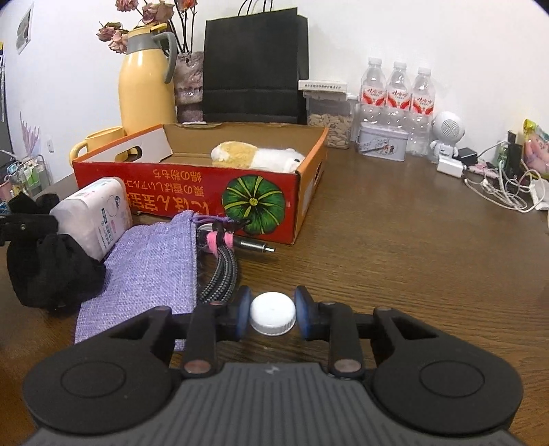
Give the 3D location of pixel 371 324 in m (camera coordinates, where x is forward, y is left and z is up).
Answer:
(0.085, -0.036, -0.035)

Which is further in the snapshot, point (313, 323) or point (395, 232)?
point (395, 232)

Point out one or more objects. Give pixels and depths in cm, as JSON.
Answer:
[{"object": "lilac woven drawstring bag", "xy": [151, 261], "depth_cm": 18.1}, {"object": "small round white plastic cap", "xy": [273, 313], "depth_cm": 11.2}]

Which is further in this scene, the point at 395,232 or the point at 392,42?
the point at 392,42

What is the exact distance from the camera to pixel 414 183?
382 mm

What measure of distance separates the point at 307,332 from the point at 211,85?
0.640 meters

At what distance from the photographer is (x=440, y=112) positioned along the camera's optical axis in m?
0.493

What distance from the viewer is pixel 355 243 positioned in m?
0.240

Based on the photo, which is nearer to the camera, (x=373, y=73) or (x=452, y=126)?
(x=452, y=126)

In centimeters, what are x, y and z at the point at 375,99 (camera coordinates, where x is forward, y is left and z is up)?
(50.3, -23.6, 30.0)

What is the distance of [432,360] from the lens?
51 millimetres

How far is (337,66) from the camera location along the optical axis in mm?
535

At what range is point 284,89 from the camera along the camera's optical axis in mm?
506

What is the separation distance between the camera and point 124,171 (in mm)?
246

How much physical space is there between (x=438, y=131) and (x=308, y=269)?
522mm

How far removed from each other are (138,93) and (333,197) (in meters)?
0.471

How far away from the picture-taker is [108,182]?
212 mm

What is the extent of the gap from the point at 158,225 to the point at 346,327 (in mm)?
206
